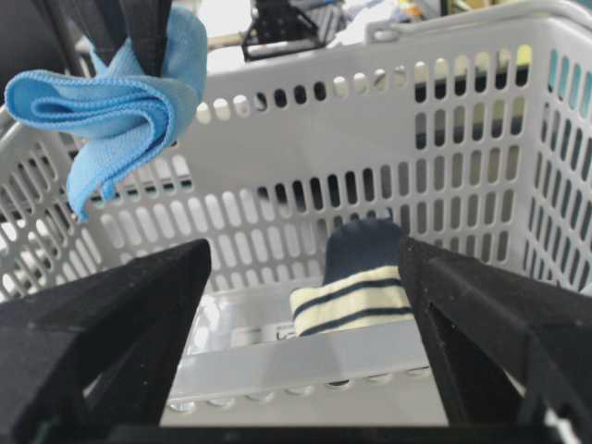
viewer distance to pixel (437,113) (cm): 45.7
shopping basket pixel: (462,139)
